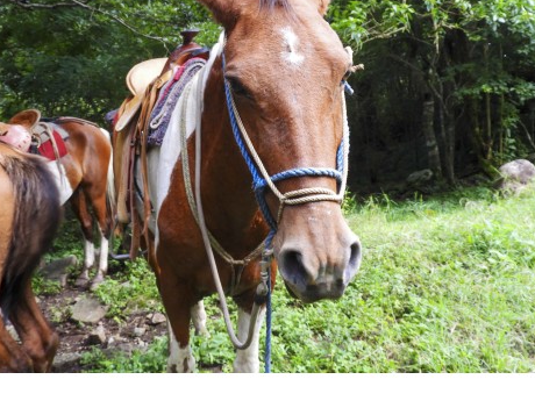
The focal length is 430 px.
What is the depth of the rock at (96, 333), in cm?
350.4
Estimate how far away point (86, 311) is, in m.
4.156
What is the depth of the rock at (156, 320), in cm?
388.5
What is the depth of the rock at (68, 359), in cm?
321.5
